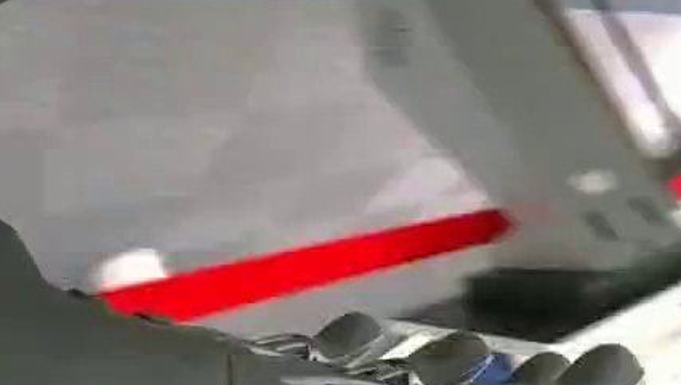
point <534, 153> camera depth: 89.6 cm
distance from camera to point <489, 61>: 95.6 cm
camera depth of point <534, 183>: 88.6 cm
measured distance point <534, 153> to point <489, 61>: 15.2 cm
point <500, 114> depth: 91.6 cm
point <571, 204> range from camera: 86.8 cm
